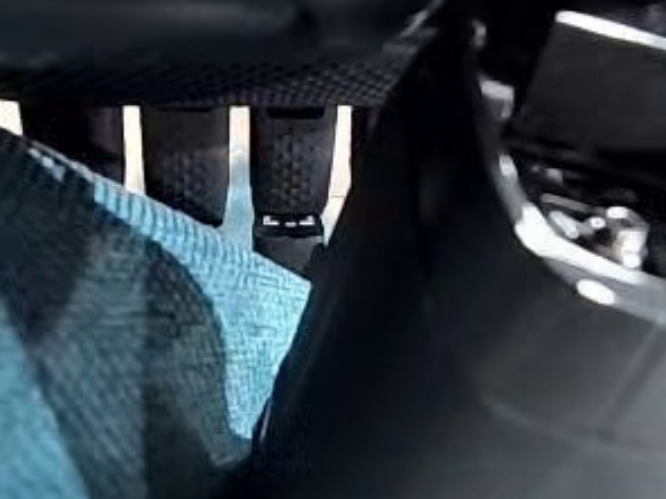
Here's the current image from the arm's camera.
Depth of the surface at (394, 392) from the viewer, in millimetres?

around 73 millimetres

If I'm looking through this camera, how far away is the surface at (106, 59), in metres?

around 0.072 metres

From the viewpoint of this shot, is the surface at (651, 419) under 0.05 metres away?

no

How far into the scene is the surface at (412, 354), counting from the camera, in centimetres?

around 7.0 centimetres

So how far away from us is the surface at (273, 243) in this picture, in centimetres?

around 14.2 centimetres

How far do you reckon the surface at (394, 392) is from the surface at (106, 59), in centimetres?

around 4.7 centimetres

